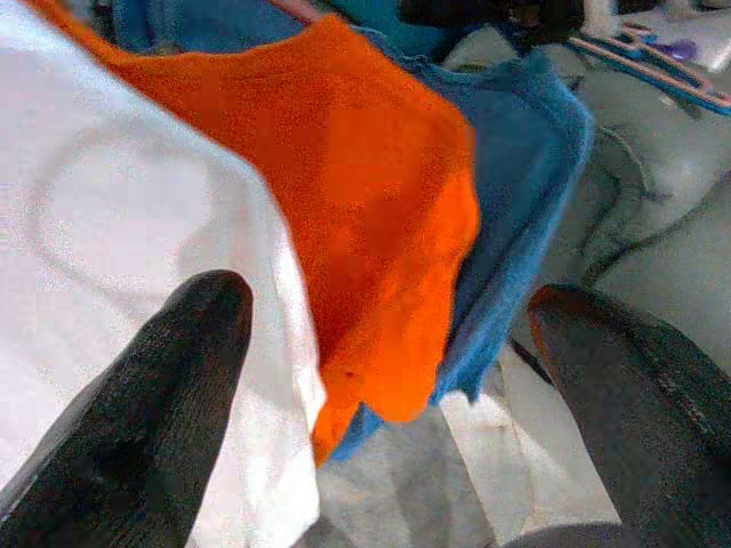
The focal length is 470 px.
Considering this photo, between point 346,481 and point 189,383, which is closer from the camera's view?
point 189,383

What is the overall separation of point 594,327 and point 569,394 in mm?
18

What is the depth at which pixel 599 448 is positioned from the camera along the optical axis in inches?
3.22

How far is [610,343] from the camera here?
0.253 feet

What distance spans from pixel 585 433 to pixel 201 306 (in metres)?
0.074

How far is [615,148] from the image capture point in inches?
25.97

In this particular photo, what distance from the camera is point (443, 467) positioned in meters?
0.838

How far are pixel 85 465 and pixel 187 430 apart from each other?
0.047 ft

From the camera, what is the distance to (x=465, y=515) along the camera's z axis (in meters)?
0.790

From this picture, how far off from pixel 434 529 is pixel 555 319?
789mm

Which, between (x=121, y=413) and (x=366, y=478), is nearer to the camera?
(x=121, y=413)

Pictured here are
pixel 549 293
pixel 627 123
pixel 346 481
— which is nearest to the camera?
pixel 549 293

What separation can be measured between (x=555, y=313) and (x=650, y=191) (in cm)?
65.5

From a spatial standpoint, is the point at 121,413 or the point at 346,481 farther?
the point at 346,481

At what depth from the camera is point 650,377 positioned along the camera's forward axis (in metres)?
0.068

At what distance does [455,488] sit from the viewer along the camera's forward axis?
0.818m

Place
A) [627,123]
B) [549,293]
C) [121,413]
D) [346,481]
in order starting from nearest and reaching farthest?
[121,413] < [549,293] < [627,123] < [346,481]

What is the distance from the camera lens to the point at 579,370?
0.088 meters

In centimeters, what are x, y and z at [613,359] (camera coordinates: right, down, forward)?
(4.0, 1.4, 7.6)

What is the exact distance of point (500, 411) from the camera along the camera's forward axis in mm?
930

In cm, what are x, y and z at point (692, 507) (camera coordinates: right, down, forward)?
(4.3, 3.1, 6.2)

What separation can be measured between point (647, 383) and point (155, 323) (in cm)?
7.6

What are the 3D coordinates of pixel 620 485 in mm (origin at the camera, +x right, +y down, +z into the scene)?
(41, 34, 75)
